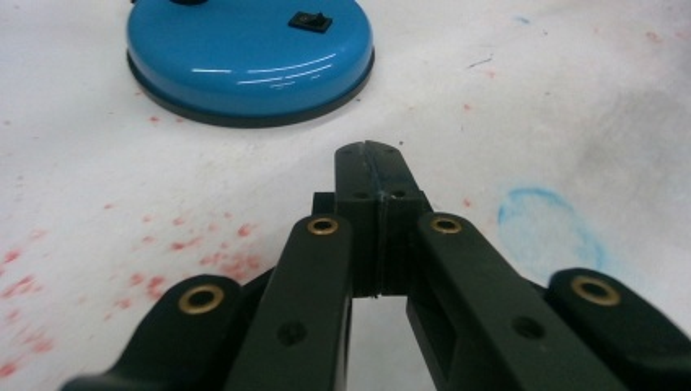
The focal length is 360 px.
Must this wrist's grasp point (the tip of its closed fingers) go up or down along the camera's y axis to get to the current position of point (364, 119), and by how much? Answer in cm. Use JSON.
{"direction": "up", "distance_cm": 3.6}

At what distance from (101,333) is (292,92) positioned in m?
0.125

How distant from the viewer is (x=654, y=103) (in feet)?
0.744

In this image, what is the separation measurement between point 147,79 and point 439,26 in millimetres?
202

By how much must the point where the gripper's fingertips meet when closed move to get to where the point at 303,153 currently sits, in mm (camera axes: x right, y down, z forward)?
(-25, -16, 64)

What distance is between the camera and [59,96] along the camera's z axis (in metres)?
0.180

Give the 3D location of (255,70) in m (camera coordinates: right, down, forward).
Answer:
(-0.044, -0.060, 0.170)

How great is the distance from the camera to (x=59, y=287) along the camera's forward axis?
12.3 cm

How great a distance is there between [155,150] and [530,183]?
18.0cm

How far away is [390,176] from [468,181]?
8.8 centimetres

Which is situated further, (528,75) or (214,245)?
(528,75)

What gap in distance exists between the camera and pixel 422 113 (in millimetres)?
198

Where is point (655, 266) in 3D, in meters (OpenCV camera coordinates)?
(0.132, 0.030, 0.150)

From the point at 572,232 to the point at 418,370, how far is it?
0.097m

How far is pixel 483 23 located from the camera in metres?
0.273

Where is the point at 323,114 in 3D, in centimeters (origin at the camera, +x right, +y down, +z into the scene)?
(-1.2, -4.3, 19.0)

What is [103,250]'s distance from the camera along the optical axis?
0.433 ft

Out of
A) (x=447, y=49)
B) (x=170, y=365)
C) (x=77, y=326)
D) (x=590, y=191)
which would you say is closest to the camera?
(x=170, y=365)

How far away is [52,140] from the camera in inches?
6.37

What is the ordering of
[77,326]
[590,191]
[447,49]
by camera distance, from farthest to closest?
[447,49]
[590,191]
[77,326]

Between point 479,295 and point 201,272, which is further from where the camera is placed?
point 201,272

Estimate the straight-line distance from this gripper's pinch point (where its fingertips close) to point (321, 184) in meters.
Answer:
0.055

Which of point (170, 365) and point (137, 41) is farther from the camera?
point (137, 41)

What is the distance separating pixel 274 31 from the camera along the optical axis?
0.191m

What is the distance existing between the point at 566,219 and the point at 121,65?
9.76 inches

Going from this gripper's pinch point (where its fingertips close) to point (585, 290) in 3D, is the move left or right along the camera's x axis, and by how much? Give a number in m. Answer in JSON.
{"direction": "right", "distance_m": 0.038}

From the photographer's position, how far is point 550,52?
255mm
